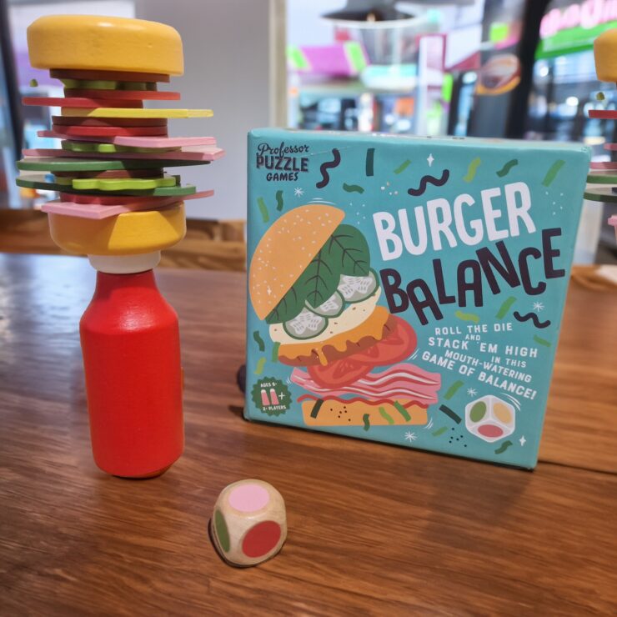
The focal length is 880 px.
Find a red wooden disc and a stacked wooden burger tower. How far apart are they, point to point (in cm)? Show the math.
Red wooden disc: at (108, 75), depth ≈ 36.6 cm
Stacked wooden burger tower: at (121, 222), depth ≈ 36.7 cm
Difference across the image ≈ 6.1 cm
Depth difference = 36.7 - 36.6 = 0.1 cm
Total distance = √(difference across the image² + depth difference²) = √(6.1² + 0.1²) = 6.1 cm
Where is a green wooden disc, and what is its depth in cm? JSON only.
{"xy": [97, 163], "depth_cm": 36.2}
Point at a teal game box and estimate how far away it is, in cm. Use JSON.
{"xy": [409, 287], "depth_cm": 42.1}
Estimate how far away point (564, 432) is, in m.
0.462
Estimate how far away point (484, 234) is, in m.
0.404
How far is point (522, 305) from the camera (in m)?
0.407
